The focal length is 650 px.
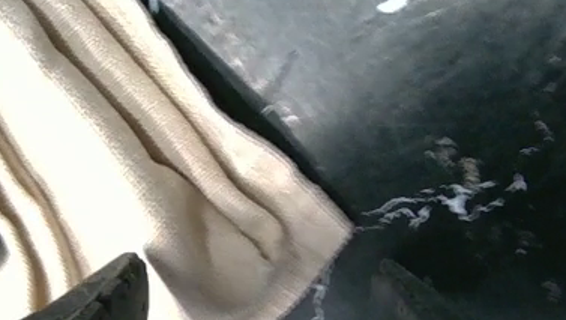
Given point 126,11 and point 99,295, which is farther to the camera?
point 126,11

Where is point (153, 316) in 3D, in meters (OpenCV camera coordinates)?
(-0.036, 0.043, 0.177)

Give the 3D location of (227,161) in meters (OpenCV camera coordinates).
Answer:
(-0.014, 0.000, 0.157)

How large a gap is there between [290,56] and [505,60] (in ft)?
0.149

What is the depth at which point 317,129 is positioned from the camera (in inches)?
5.82

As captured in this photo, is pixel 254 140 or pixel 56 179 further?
pixel 56 179

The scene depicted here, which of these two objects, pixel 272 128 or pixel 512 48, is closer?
pixel 512 48

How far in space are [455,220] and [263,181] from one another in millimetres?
45

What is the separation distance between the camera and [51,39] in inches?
6.51

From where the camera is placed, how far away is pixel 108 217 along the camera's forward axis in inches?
6.78

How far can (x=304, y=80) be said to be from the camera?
0.478ft

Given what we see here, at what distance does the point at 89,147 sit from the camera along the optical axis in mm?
166

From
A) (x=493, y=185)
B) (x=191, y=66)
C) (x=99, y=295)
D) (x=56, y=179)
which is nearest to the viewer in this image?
(x=99, y=295)

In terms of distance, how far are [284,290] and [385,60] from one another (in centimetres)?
6.4

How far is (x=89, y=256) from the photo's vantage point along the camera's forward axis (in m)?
0.180

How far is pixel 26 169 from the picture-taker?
0.595 ft

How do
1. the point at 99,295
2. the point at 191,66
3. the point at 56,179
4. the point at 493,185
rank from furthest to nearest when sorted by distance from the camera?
the point at 56,179 → the point at 191,66 → the point at 493,185 → the point at 99,295

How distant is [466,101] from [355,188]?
32 millimetres

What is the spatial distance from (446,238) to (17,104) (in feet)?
0.380

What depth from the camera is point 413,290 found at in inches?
4.66

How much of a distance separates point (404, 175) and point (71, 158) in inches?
3.44

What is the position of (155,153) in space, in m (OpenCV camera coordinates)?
(-0.032, -0.001, 0.163)

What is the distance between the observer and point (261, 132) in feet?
0.506
